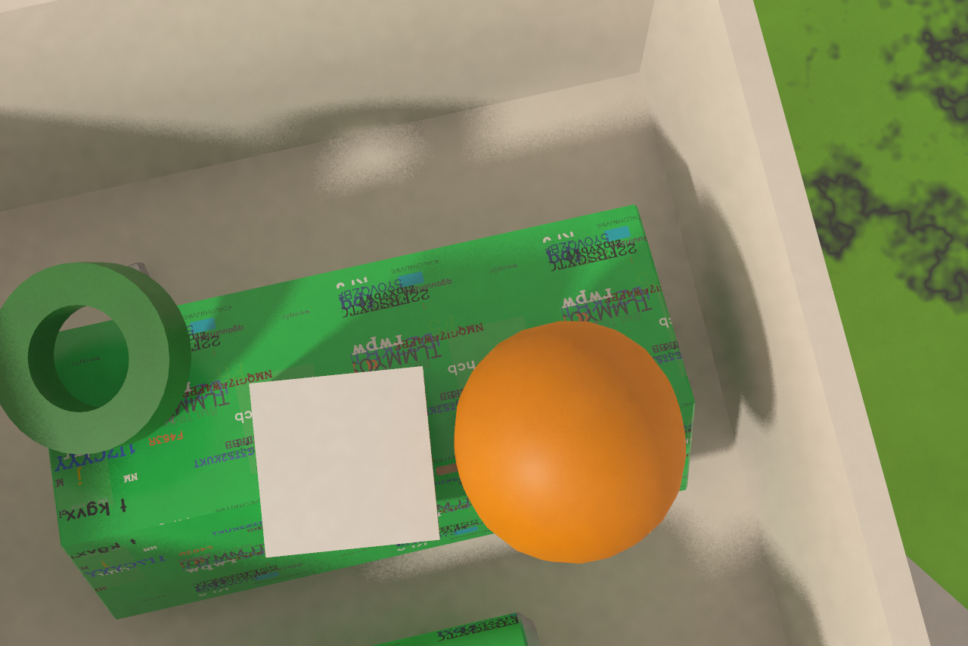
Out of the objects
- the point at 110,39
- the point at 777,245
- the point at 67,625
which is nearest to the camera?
the point at 777,245

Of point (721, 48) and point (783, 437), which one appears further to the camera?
point (783, 437)

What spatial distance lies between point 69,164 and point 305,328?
0.386 feet

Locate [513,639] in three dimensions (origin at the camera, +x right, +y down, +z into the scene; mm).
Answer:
(9, 99, 614)

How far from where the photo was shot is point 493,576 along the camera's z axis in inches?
26.55

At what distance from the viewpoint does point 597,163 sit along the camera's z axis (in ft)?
2.320

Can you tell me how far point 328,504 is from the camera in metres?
0.556

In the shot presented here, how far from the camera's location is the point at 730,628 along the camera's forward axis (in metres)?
0.670

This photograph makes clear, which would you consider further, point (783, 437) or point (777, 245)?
point (783, 437)

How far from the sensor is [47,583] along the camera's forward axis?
2.214 ft

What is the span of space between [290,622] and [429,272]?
137 millimetres

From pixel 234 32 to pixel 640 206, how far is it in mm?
178

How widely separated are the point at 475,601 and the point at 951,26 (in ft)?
0.901

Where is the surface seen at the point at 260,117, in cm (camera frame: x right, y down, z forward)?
(-7.7, -7.0, 67.1)

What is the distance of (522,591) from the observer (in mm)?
673

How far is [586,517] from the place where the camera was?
534 millimetres

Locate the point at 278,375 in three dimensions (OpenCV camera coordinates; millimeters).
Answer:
(-64, 16, 609)

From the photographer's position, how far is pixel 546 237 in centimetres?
62.6

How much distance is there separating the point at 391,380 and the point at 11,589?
7.66 inches

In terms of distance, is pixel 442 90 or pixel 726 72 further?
pixel 442 90

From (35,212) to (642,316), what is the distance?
0.233 m

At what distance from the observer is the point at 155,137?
0.666 metres

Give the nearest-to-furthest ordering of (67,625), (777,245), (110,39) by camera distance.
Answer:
(777,245), (110,39), (67,625)
